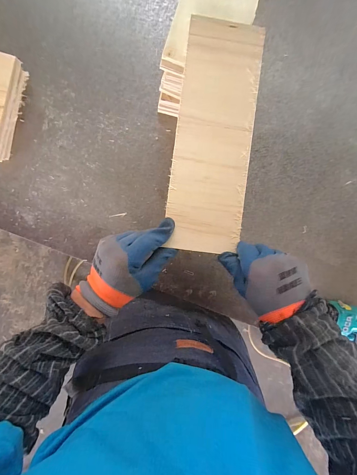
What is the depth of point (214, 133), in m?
0.37
